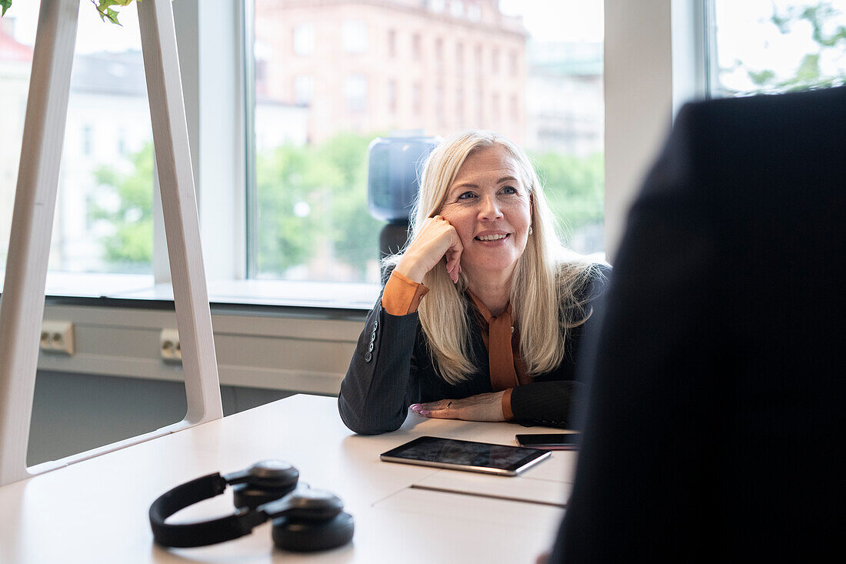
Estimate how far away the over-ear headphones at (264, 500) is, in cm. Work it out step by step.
Opposite edges: (148, 511), (353, 517)
True size across the line of sight ≈ 21.9 cm
Apparent size = √((353 − 148)² + (517 − 511)²) = 205 px
Focal length ≈ 780 px
Depth = focal length × true size ÷ apparent size = 780 × 21.9 ÷ 205 = 83.3 cm
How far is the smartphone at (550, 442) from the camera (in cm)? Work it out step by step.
Opposite edges: (517, 442), (578, 441)
True size across the line of sight ≈ 10.1 cm
Apparent size = √((578 − 517)² + (442 − 441)²) = 61 px
Depth = focal length × true size ÷ apparent size = 780 × 10.1 ÷ 61 = 129.1 cm
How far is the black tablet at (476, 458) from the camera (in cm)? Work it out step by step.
Opposite edges: (380, 458), (551, 452)
True size across the line of sight ≈ 26.2 cm
Apparent size = √((551 − 380)² + (458 − 452)²) = 171 px
Depth = focal length × true size ÷ apparent size = 780 × 26.2 ÷ 171 = 119.5 cm
